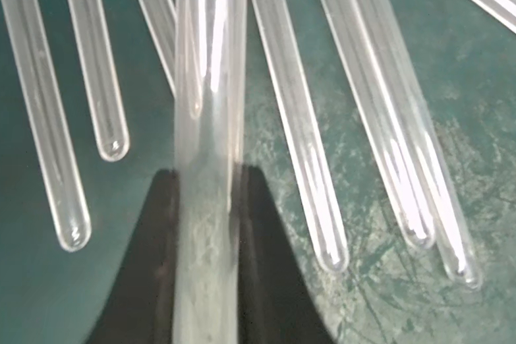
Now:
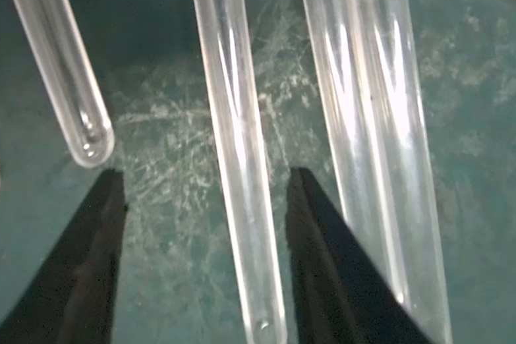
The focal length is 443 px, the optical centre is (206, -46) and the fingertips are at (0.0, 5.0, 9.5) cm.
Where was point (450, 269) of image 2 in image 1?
[459, 193]
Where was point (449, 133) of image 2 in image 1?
[433, 84]
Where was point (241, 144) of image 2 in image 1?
[295, 103]
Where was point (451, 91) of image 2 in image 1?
[427, 53]
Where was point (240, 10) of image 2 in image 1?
[284, 9]
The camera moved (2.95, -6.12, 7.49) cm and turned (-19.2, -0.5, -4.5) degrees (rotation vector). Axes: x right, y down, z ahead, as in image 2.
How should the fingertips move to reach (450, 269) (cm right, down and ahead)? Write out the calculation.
Same point in image 1: (459, 193)
Lens distortion: small
Without the rotation = (459, 193) rotated by (19.2, 0.5, 4.5) degrees = (423, 42)
Disparity in y = 42 - 269 = -227 px
Pixels from centre = 42 - (-46) = 88 px
Depth = (focal length * move down - pixels from centre * move ahead) / disparity = (443 * (-6.12) - 88 * 7.49) / (-227) = (-2711.16 - 659.12) / (-227) = -3370.28 / (-227) = 14.8 cm
Right of the camera ~ 8.2 cm
Down from the camera ~ 9.9 cm
Offset = (right, down, depth) - fingertips = (8.2, 9.9, 14.8) - (0.0, 5.0, 9.5) = (8.2, 4.9, 5.3) cm
Would the fingertips close on that exact spot? no
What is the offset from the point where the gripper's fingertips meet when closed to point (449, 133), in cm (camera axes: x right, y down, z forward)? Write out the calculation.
Same point in image 1: (433, 84)
Lens distortion: small
Without the rotation = (433, 84) rotated by (19.2, 0.5, 4.5) degrees = (423, -51)
Disparity in y = -51 - 133 = -184 px
Pixels from centre = -51 - (-46) = -5 px
Depth = (focal length * move down - pixels from centre * move ahead) / disparity = (443 * (-6.12) - (-5) * 7.49) / (-184) = (-2711.16 - (-37.45)) / (-184) = -2673.71 / (-184) = 14.5 cm
Right of the camera ~ 8.0 cm
Down from the camera ~ 5.5 cm
Offset = (right, down, depth) - fingertips = (8.0, 5.5, 14.5) - (0.0, 5.0, 9.5) = (8.0, 0.5, 5.0) cm
Would the fingertips close on that exact spot? no
